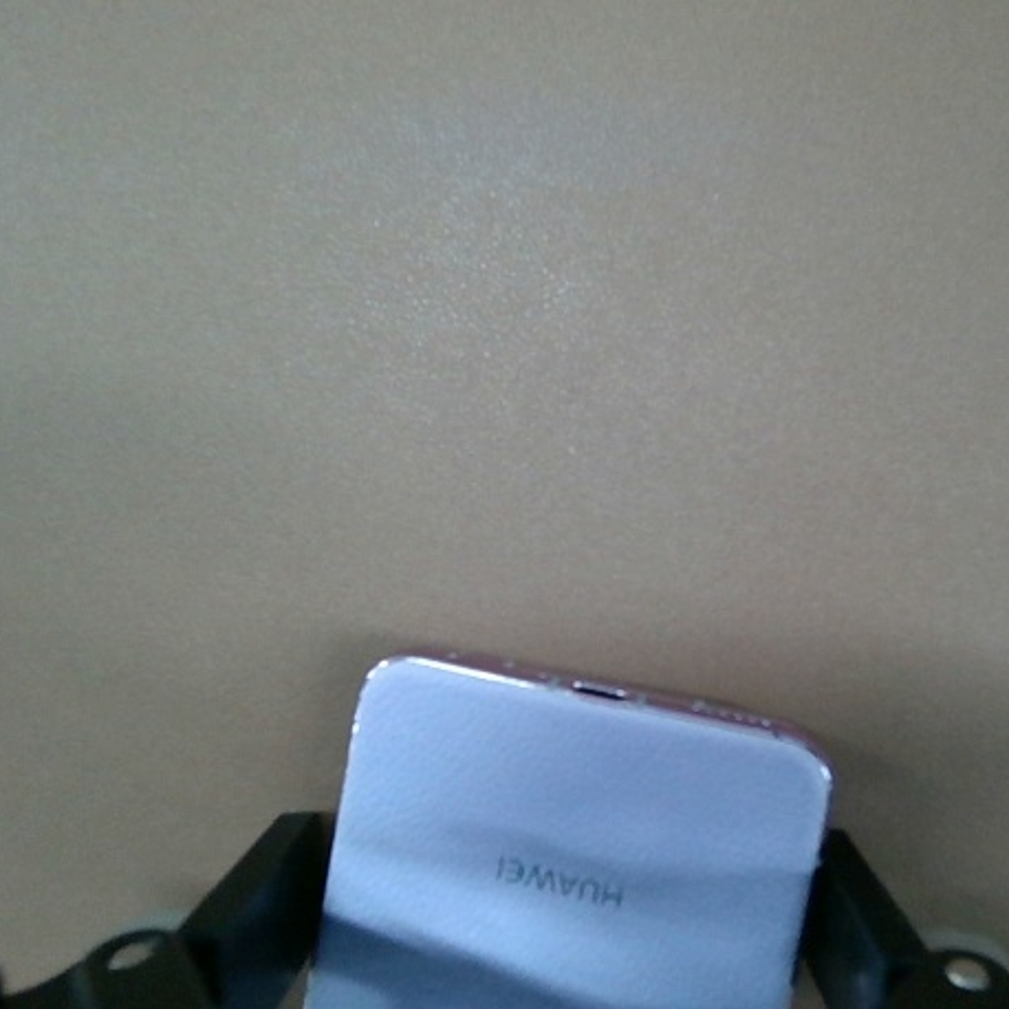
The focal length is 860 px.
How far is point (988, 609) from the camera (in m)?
0.142
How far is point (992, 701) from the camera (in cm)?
14.2
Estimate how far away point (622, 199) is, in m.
0.145
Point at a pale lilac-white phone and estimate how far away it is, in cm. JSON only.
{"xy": [573, 860], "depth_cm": 12.6}
